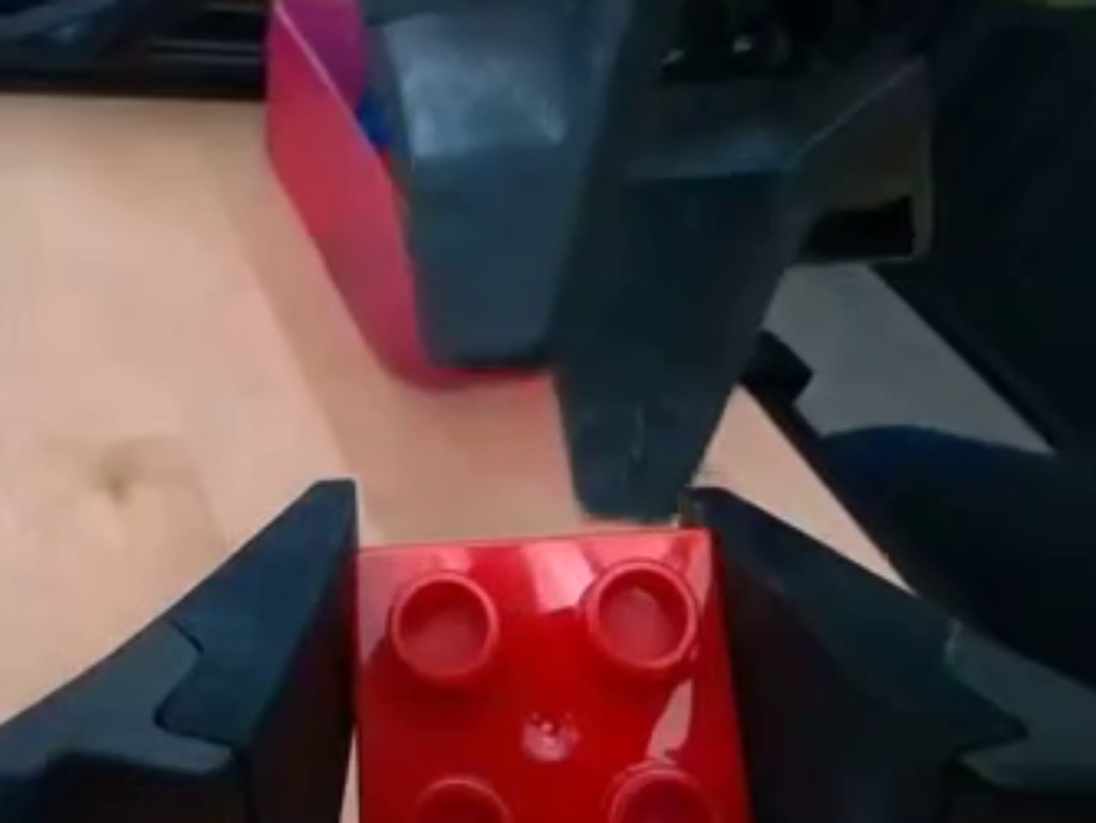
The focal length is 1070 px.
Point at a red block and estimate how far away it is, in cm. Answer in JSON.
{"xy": [551, 755], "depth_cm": 8.7}
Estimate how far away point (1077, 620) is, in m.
0.764
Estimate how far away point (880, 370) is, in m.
2.024
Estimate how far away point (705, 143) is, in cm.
15.2
